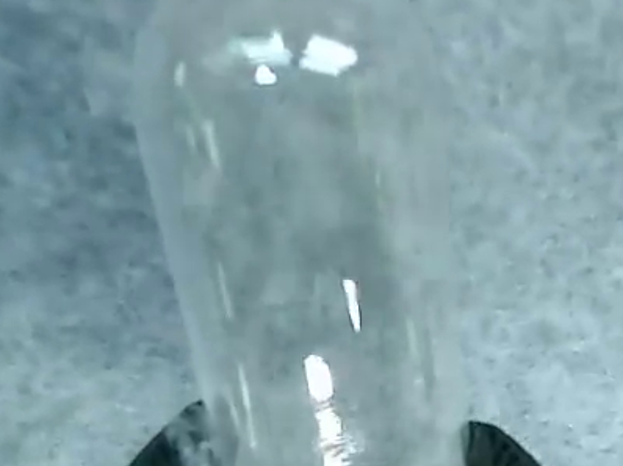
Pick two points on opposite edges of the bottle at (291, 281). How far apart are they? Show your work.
Physical size ≈ 4.9 cm
Opposite edges: (179, 297), (450, 259)
Size in pixels = √((450 − 179)² + (297 − 259)²) = 274 px
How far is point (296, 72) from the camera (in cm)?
10.4
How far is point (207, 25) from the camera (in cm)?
10.5
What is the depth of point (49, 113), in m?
0.114
